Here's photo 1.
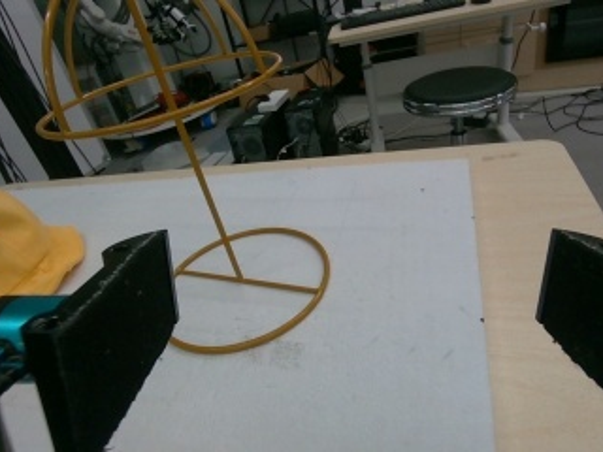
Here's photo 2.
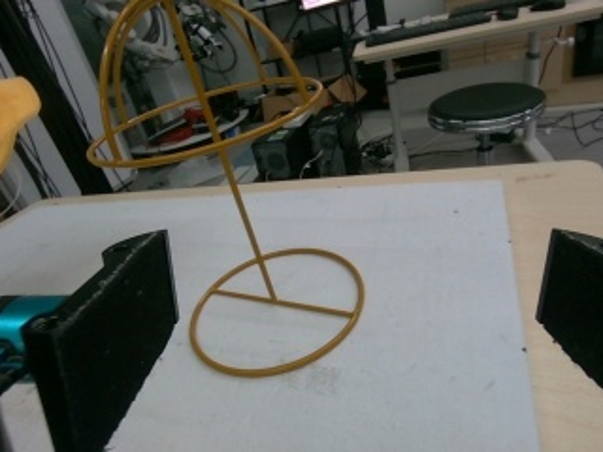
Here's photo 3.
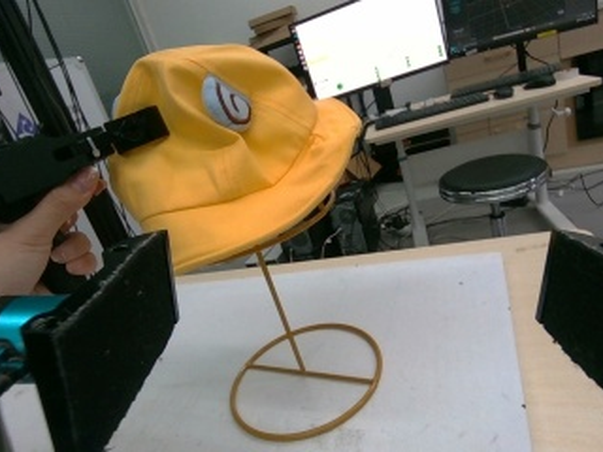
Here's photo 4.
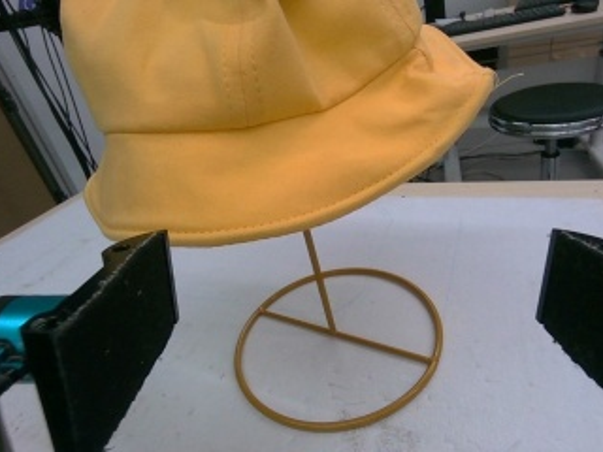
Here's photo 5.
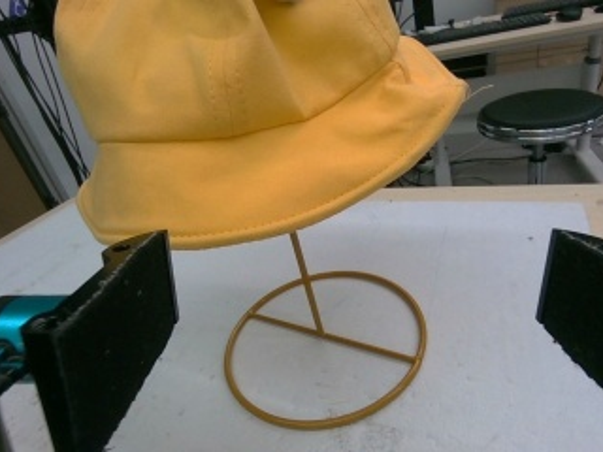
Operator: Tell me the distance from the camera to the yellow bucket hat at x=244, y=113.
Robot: Estimated at 17 cm.
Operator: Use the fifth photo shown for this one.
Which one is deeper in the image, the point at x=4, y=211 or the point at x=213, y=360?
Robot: The point at x=4, y=211, by depth.
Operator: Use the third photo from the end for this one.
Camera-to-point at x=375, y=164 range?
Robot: It's about 295 cm away.
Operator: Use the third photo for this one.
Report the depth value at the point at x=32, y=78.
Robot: I'd say 150 cm.
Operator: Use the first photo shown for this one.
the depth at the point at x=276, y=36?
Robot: Its depth is about 294 cm.
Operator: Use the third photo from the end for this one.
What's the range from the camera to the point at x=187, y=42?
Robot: Close to 351 cm.
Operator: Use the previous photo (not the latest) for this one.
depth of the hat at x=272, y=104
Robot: 16 cm, roughly.
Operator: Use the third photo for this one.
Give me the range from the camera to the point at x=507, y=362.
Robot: 35 cm.
